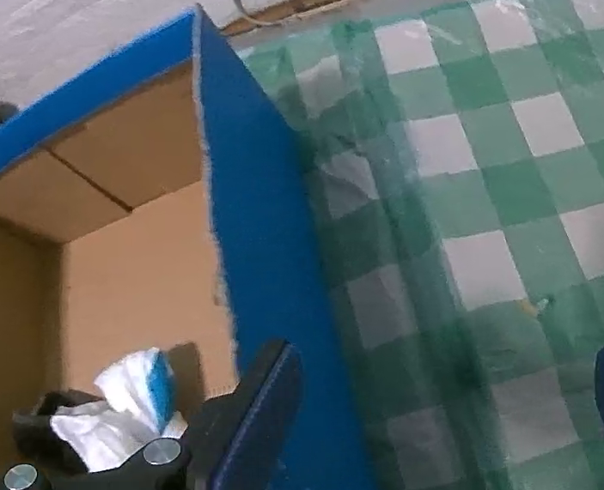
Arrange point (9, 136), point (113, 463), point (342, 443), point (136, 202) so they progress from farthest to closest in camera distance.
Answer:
point (136, 202) > point (9, 136) > point (113, 463) > point (342, 443)

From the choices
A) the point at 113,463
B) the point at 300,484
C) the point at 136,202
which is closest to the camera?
the point at 300,484

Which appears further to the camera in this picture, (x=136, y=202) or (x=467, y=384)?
(x=136, y=202)

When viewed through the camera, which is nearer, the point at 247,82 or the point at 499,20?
the point at 247,82

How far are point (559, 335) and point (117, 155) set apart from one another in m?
0.25

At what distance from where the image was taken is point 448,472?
205 mm

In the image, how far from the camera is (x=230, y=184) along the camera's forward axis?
0.592ft

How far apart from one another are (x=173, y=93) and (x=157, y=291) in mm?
117

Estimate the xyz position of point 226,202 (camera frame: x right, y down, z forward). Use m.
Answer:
(-0.025, -0.014, 0.172)

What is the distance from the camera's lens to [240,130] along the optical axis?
0.21m

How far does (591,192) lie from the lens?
228 millimetres

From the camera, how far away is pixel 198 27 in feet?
0.66

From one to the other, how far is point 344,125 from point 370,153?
0.03m

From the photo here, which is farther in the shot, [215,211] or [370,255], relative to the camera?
[370,255]

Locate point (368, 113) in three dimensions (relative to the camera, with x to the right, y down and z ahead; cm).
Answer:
(3.4, -7.0, 27.6)

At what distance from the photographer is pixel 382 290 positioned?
245mm

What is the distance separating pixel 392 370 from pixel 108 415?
138 millimetres

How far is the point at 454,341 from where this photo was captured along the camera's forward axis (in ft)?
0.71

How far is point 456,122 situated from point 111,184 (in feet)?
0.69

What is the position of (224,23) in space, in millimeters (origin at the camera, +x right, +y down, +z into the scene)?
(-155, -388, 885)

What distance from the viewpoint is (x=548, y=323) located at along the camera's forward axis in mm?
209

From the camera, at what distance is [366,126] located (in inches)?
10.80

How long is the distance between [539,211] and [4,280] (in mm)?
334
